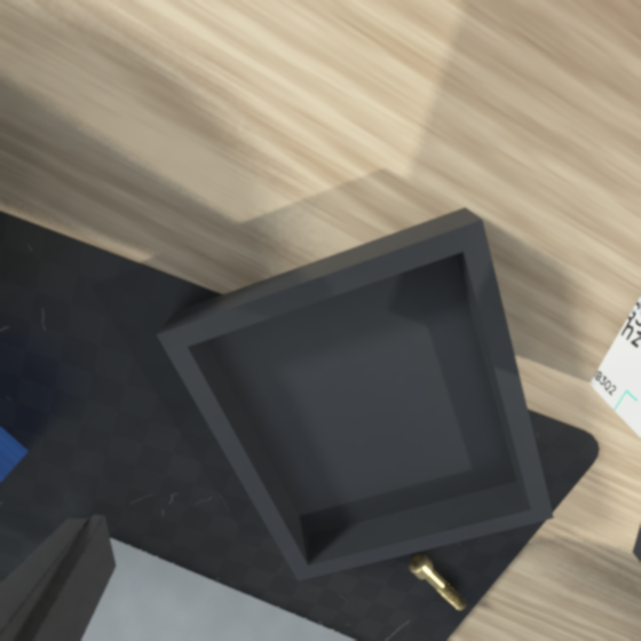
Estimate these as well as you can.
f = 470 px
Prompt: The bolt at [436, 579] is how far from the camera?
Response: Approx. 18.0 centimeters.

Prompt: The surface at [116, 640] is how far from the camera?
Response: Approx. 15.5 centimeters.

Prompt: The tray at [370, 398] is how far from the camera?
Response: Approx. 15.0 centimeters.

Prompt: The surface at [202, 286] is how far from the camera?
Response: Approx. 14.0 centimeters.

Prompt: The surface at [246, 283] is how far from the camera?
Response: Approx. 13.9 centimeters.

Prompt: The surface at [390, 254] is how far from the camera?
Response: Approx. 11.8 centimeters.

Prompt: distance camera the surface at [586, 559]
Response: Approx. 18.4 centimeters.

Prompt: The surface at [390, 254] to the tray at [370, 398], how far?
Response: Approx. 5.3 centimeters.

